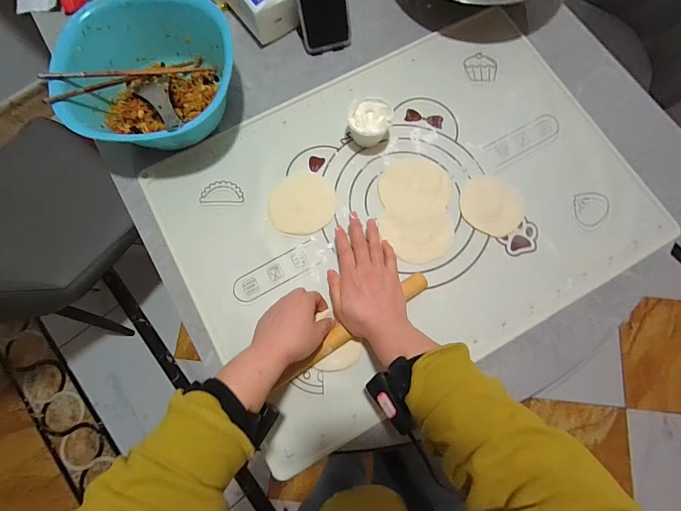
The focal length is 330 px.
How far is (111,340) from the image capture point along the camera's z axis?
122.0 centimetres

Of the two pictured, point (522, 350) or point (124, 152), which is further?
point (124, 152)

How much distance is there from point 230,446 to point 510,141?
583 millimetres

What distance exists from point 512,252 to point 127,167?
0.710 metres

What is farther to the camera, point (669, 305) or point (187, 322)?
point (669, 305)

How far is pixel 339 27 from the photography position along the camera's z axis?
22.47 inches

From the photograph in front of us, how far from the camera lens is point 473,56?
0.595 metres

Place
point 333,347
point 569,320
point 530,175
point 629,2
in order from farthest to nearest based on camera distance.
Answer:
point 629,2 → point 530,175 → point 569,320 → point 333,347

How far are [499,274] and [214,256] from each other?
432 mm

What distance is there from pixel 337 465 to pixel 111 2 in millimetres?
1156

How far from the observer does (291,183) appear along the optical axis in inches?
20.76

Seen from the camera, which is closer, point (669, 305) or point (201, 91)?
point (201, 91)

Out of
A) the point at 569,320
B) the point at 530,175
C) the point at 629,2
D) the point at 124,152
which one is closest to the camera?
the point at 569,320

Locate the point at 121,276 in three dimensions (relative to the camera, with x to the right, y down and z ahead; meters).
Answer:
(-0.823, 0.078, 1.251)

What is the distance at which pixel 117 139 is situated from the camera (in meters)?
0.472

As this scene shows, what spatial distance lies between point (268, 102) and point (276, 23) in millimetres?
131

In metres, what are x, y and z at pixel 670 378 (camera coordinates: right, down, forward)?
(1.269, 0.472, 1.279)

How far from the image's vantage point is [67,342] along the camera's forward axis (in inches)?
48.20

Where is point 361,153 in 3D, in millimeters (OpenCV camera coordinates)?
(34, -164, 539)

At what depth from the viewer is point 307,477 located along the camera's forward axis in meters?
1.128

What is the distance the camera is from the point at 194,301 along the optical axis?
1.584 ft

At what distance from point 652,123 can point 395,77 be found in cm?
44.3

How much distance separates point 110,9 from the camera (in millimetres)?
500
